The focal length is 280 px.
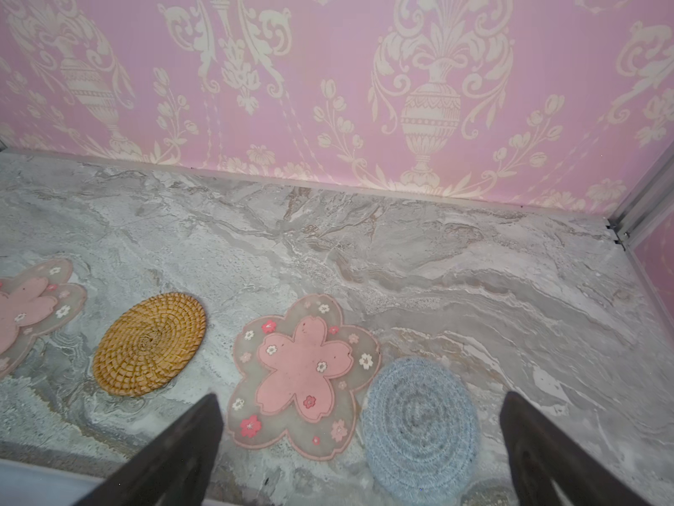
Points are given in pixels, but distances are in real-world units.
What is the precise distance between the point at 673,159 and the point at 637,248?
0.415 ft

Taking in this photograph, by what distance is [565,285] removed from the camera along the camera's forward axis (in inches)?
13.11

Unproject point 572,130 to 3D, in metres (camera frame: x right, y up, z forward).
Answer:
(0.316, 0.154, 0.356)

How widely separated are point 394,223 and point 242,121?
290mm

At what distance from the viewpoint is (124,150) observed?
576 millimetres

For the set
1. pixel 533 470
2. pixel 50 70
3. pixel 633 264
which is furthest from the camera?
pixel 50 70

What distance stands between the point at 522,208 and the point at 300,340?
378mm

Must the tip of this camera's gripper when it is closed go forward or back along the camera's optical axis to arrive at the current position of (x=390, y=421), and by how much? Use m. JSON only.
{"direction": "forward", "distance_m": 0.162}

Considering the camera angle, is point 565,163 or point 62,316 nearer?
point 62,316

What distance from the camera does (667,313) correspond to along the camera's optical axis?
344 millimetres

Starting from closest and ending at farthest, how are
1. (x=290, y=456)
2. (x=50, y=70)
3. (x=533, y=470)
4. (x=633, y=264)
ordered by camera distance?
(x=533, y=470), (x=290, y=456), (x=633, y=264), (x=50, y=70)

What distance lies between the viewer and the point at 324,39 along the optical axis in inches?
14.08

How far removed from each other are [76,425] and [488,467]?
14.38 inches

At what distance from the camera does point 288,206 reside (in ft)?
1.49

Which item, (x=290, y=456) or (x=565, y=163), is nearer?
(x=290, y=456)

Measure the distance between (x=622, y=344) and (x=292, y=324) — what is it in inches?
14.07

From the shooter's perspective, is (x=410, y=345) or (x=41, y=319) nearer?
(x=410, y=345)

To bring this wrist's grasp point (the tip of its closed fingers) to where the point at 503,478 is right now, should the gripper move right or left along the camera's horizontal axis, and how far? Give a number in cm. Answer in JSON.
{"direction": "right", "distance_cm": 12.9}

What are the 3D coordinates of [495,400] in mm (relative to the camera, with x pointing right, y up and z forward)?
(151, -130, 262)

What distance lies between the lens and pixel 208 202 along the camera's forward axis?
471 millimetres

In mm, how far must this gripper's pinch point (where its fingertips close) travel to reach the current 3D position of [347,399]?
194

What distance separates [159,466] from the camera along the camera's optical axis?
0.241 ft

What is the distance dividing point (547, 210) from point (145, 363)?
0.56 metres

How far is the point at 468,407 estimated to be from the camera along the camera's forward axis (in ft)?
0.84

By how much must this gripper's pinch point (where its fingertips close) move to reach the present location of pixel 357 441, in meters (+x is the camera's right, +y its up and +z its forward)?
(0.011, -0.105, 0.155)

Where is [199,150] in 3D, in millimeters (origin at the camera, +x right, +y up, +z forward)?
(-246, 173, 531)

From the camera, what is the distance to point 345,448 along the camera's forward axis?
249mm
